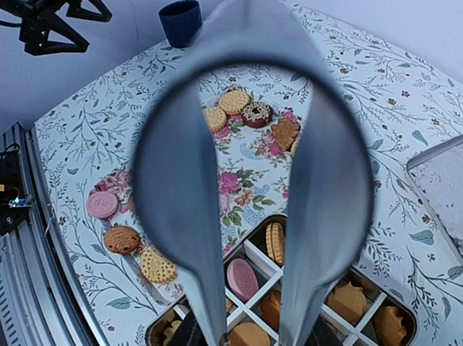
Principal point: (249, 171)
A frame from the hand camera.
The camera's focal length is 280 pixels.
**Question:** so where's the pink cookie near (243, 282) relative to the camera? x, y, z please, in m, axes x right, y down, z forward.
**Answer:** (-0.005, 0.100, 0.242)

